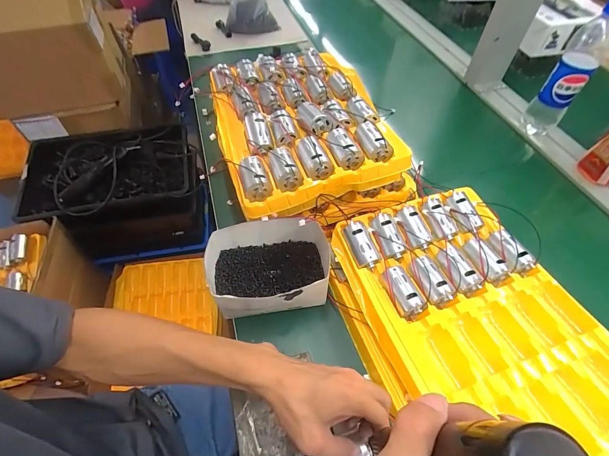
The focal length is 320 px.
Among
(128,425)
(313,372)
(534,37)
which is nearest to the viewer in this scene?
(313,372)

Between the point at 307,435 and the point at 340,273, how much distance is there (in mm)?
204

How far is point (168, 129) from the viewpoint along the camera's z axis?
0.91m

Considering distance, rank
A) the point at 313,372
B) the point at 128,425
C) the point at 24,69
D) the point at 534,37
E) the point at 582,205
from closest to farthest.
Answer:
the point at 313,372 → the point at 128,425 → the point at 582,205 → the point at 534,37 → the point at 24,69

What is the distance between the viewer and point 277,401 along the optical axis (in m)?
0.29

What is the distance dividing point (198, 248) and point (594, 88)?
1.18m

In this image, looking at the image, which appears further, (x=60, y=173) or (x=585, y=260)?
(x=60, y=173)

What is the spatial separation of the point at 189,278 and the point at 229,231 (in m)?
0.57

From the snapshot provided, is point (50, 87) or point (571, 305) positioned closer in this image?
point (571, 305)

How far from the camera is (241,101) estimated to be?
49.9cm

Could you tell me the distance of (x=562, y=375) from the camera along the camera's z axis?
34.2 cm

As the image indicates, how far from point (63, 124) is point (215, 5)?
57.5 cm

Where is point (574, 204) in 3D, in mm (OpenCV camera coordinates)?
(548, -48, 638)

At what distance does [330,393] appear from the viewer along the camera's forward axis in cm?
28.4

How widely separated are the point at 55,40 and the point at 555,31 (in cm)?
115.3

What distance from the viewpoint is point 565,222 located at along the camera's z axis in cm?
65.7

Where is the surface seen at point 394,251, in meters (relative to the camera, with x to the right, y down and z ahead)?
(0.119, 0.031, 0.419)

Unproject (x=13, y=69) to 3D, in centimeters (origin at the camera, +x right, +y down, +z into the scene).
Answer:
(-73.8, -40.4, 79.6)

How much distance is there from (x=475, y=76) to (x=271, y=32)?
1.889 feet

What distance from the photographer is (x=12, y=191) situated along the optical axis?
46.64 inches

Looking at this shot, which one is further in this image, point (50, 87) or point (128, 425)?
point (50, 87)

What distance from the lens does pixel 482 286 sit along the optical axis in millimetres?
384

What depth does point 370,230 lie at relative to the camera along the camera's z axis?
1.434 feet
